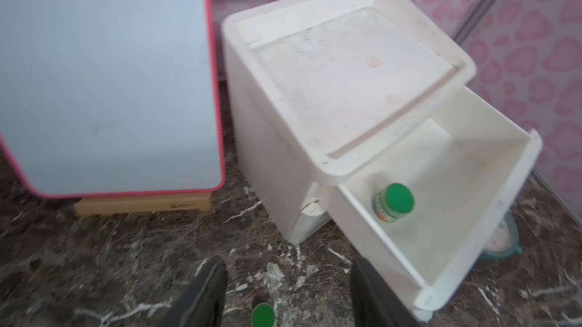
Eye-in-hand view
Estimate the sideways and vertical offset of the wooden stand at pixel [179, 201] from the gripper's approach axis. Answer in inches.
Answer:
6.5 inches left / 6.1 inches down
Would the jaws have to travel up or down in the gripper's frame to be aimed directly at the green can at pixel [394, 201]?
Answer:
down
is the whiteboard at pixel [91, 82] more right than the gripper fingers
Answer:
no
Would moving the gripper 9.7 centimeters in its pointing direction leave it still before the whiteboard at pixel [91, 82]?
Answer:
yes
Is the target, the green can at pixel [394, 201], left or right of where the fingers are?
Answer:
right
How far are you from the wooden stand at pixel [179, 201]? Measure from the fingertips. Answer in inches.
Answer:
12.3 inches
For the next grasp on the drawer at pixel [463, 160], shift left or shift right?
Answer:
right
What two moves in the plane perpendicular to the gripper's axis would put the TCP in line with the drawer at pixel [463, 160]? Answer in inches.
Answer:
10.1 inches right / 3.7 inches down
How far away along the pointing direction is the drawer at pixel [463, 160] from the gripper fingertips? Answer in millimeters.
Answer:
226 millimeters
